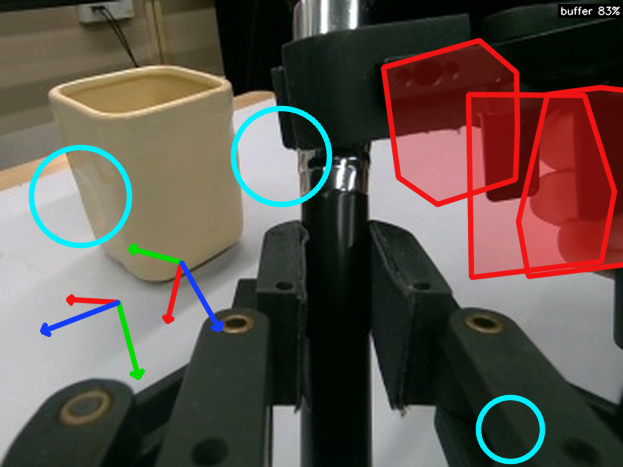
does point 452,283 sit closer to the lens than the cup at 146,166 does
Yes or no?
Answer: No
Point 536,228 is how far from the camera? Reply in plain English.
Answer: The distance from the camera to point 536,228 is 0.314 meters.
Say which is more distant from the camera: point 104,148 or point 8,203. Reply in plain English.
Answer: Of point 104,148 and point 8,203, the one with the larger depth is point 8,203.
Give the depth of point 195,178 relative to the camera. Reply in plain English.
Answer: Point 195,178 is at a depth of 0.233 meters.
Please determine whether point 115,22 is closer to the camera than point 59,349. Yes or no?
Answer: No
